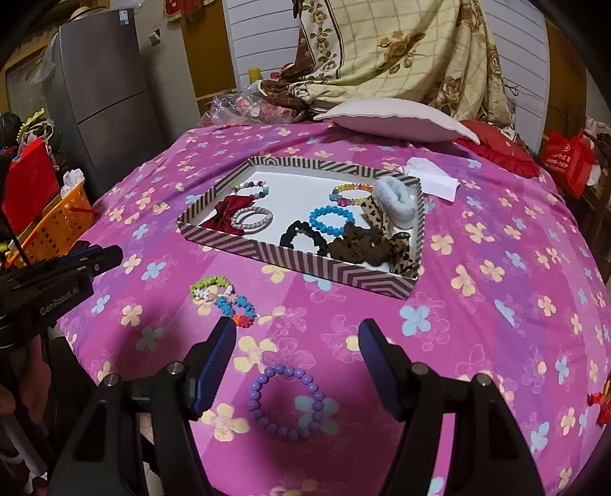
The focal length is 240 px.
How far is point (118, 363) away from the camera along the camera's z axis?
202 mm

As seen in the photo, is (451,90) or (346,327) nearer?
(346,327)

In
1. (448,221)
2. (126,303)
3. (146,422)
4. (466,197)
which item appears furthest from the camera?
(466,197)

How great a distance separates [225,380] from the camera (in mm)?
192

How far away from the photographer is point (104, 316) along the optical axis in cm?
25.0

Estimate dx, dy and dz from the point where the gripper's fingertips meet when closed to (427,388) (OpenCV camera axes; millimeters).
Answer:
(43, 6, -69)

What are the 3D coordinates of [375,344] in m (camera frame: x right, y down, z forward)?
(0.035, 0.036, 0.092)

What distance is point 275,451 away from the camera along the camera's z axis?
14.5 cm

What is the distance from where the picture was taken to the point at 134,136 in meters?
1.020

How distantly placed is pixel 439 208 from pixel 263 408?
0.369 meters

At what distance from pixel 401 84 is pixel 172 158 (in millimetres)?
875

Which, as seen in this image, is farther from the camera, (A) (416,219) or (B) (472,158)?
(B) (472,158)

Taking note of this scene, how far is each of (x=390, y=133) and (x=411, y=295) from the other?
486 mm

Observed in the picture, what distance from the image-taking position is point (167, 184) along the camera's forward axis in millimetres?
514

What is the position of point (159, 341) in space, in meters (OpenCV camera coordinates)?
(-0.155, 0.092, 0.224)

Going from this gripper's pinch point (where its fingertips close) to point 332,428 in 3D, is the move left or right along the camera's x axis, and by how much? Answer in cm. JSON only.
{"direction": "right", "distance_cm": 3.0}

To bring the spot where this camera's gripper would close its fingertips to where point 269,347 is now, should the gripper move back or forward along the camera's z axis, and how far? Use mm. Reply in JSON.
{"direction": "forward", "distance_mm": 84}

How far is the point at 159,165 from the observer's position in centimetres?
62.8

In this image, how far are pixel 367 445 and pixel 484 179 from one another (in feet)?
1.891

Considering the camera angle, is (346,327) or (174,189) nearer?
(346,327)

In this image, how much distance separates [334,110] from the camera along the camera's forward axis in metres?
0.491

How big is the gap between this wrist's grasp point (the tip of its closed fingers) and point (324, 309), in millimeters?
112

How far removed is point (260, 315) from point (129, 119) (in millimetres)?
1471

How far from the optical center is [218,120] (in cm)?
82.1

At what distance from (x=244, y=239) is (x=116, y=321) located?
21.7 centimetres

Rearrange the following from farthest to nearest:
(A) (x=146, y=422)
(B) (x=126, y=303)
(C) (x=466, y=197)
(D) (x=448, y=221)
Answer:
(C) (x=466, y=197) → (D) (x=448, y=221) → (B) (x=126, y=303) → (A) (x=146, y=422)

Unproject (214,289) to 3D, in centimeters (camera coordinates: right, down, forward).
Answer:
(-9.7, 3.4, 26.7)
